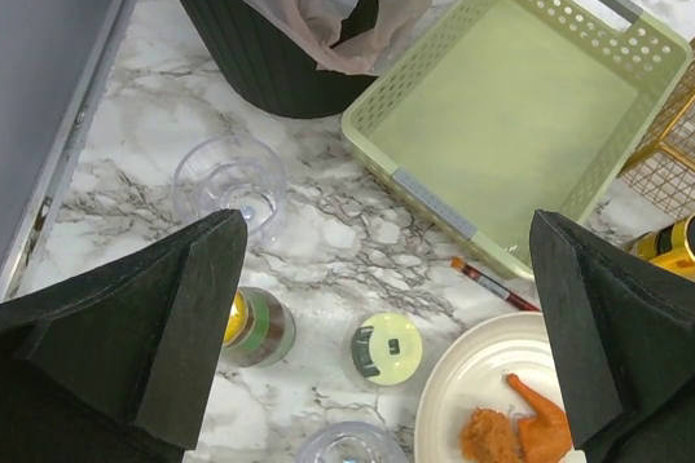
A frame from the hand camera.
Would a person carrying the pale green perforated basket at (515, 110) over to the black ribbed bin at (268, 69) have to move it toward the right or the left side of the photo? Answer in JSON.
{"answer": "left"}
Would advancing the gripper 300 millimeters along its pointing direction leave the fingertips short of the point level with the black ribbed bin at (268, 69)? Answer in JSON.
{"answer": false}
